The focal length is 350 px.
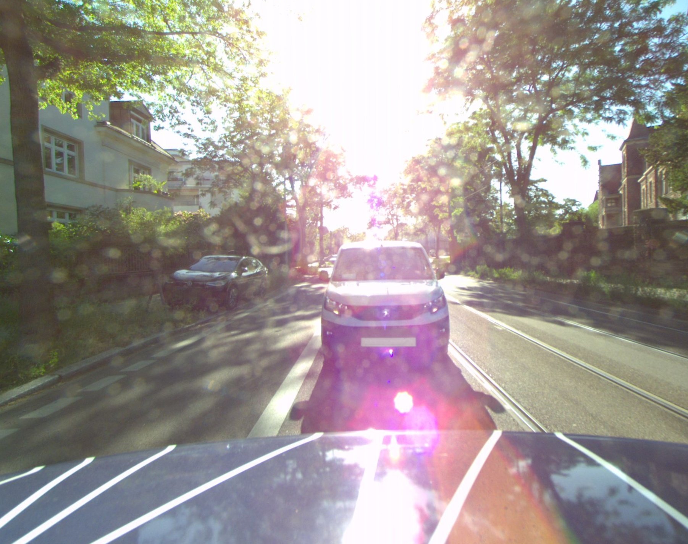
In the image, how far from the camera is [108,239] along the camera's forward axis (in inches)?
474

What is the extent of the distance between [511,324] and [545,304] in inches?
148

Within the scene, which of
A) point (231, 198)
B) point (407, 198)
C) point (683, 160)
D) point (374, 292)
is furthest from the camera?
point (407, 198)

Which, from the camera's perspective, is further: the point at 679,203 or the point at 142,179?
the point at 142,179

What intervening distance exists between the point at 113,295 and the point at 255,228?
52.9 feet

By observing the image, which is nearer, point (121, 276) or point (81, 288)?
point (81, 288)

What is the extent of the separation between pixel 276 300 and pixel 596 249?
45.8 ft

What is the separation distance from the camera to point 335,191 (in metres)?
39.5

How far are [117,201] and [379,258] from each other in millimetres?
19260

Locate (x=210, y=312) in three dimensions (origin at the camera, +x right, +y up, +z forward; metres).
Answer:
(-3.90, -1.20, 11.02)

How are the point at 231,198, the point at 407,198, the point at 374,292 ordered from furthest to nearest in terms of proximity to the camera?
1. the point at 407,198
2. the point at 231,198
3. the point at 374,292

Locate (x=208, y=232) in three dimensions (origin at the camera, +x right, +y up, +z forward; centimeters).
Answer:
(-858, 262, 2355)

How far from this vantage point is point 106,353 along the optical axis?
6.32 meters

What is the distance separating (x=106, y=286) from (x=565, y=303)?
47.6 feet

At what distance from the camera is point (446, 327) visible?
14.7 feet

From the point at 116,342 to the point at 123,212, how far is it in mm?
15469

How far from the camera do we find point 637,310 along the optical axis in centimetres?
817

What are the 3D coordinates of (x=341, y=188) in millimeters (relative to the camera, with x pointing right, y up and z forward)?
(10, 9226, 38468)

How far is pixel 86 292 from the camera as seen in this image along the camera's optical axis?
11.2 m

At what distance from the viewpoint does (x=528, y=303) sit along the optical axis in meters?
10.5

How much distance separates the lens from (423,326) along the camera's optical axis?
4.32m

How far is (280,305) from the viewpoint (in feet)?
40.8

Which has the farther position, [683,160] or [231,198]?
[231,198]
